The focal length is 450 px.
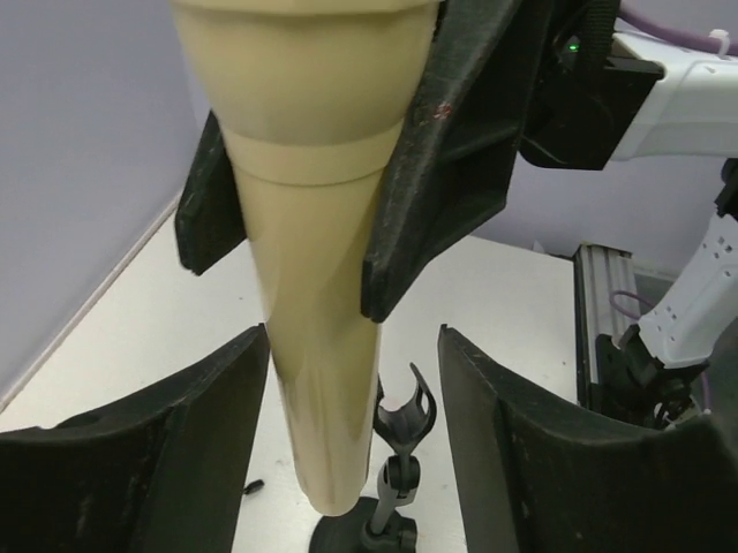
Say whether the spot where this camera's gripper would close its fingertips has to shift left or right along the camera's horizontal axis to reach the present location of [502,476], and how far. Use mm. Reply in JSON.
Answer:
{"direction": "right", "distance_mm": 28}

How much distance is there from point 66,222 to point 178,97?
0.978ft

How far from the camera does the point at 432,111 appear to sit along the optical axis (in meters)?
0.089

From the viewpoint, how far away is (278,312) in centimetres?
11.3

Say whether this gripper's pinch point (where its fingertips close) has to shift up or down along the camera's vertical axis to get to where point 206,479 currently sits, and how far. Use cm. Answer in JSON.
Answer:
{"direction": "down", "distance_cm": 2.2}

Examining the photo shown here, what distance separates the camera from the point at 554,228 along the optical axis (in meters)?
0.822

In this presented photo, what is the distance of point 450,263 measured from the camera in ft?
2.537

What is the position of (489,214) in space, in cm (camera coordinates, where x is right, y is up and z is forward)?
(3.4, 2.0, 13.3)

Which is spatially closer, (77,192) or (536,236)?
(77,192)

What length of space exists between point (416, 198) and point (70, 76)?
25.35 inches

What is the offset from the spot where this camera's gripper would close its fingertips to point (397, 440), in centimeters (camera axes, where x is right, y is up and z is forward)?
(2.0, -6.9, 10.1)

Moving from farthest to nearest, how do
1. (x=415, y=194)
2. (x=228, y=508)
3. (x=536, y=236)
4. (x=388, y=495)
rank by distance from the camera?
(x=536, y=236) → (x=388, y=495) → (x=228, y=508) → (x=415, y=194)

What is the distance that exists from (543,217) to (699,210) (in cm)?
23.9

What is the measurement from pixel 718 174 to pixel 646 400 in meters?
0.376

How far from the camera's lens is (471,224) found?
0.409 ft

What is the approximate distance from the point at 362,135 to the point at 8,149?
592mm

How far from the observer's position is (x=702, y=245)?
1.395 ft

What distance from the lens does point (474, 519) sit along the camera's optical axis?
0.316 ft

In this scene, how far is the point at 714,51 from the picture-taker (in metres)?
0.248

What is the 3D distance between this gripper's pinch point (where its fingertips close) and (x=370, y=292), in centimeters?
6.7

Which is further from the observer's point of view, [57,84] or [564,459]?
[57,84]

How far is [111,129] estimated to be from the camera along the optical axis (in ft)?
2.078

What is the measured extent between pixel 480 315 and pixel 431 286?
90 millimetres

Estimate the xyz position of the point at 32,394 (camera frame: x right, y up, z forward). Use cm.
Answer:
(-42.8, -14.2, 56.3)

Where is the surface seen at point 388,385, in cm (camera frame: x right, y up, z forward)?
(2.2, -14.1, 61.7)

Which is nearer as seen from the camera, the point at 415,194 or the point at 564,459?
the point at 564,459

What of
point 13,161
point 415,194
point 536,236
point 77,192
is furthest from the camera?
point 536,236
